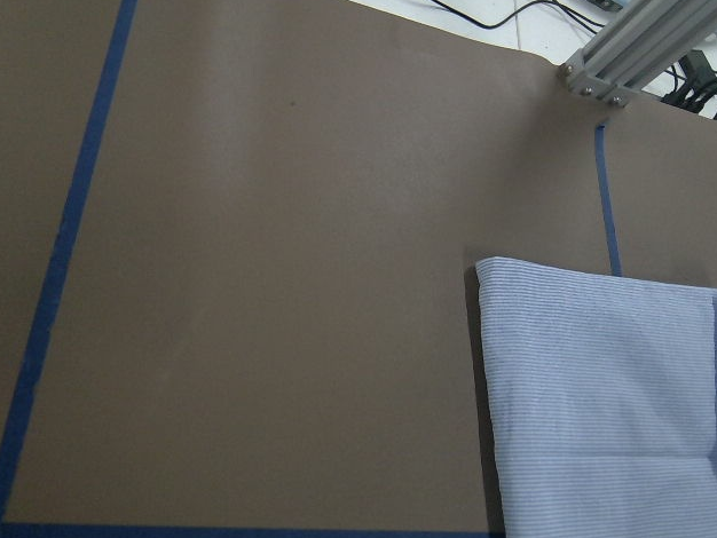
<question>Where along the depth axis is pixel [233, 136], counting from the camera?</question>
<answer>358 mm.</answer>
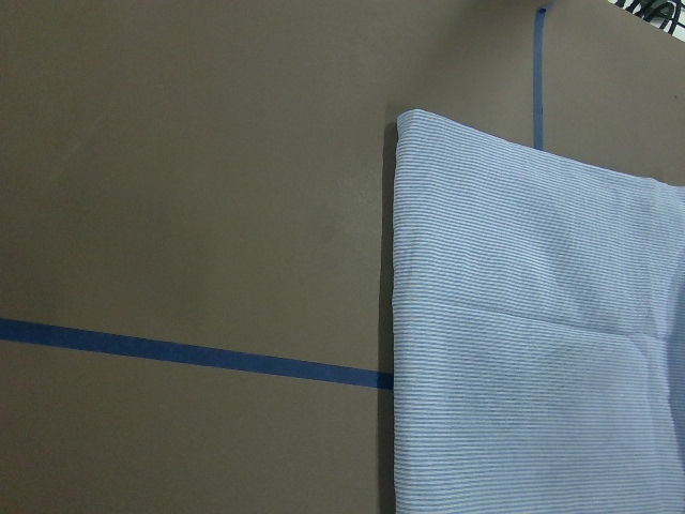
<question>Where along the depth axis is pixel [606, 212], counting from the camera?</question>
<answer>419 mm.</answer>
